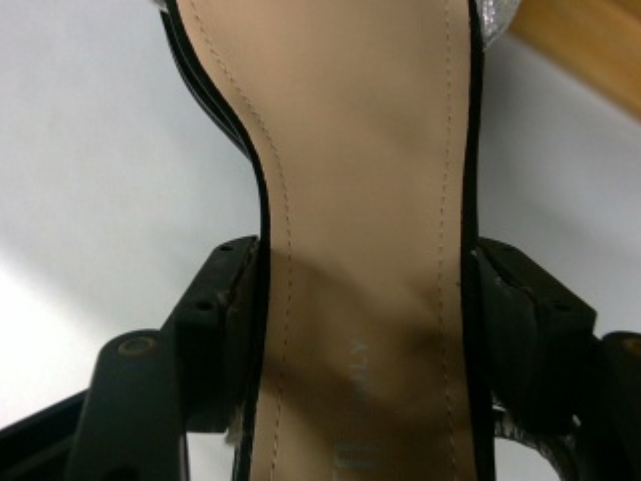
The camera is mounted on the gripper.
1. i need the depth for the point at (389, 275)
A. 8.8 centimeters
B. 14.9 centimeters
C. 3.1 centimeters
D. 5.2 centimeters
A
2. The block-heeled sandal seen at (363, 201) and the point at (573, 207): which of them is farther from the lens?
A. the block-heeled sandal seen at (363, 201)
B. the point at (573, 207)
B
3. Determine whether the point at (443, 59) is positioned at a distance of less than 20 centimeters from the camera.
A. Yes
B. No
A
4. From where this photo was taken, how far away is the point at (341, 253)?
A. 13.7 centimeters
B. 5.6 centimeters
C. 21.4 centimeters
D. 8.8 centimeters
D
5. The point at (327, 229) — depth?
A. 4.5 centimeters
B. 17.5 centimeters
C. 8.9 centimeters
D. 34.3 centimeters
C
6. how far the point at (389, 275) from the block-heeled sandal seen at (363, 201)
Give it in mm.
16 millimeters.
